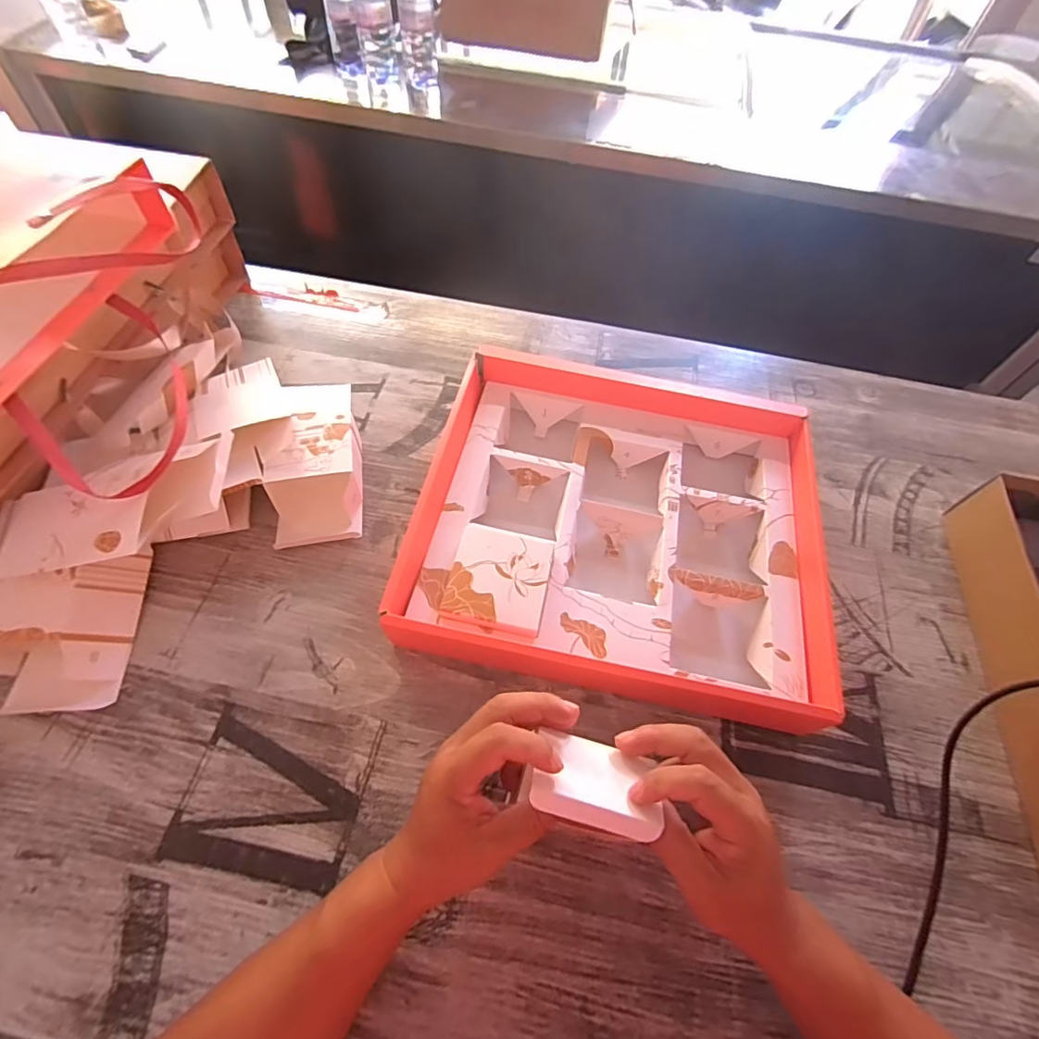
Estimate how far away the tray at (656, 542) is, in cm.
53.5
